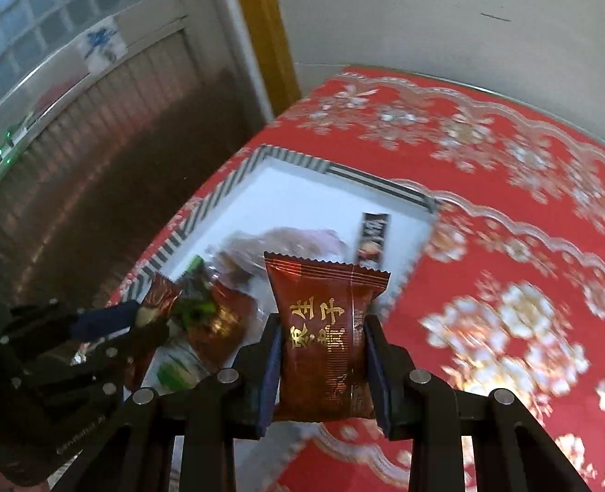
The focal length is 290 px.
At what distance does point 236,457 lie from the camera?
18.1 centimetres

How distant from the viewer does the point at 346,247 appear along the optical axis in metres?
0.269

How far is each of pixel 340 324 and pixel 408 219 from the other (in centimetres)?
19.9

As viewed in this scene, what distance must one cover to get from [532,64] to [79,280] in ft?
3.035

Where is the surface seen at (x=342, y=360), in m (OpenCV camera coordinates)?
(0.014, 0.042, 0.099)

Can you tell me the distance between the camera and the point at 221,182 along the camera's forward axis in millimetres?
311

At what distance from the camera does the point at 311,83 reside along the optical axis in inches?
25.43

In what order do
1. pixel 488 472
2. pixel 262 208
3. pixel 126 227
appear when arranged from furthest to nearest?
1. pixel 126 227
2. pixel 262 208
3. pixel 488 472

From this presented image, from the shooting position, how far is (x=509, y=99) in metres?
0.377

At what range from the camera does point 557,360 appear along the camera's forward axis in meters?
0.159

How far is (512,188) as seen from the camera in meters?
0.268

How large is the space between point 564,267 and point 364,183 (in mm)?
235

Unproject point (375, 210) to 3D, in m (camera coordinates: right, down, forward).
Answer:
(0.075, -0.036, 0.285)

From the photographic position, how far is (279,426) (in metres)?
0.190

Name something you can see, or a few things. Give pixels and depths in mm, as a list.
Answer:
- red floral cloth [533,300]: 196 mm

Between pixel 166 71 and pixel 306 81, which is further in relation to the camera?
pixel 306 81

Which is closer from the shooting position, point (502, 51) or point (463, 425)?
point (463, 425)

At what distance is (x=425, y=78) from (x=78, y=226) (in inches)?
27.49
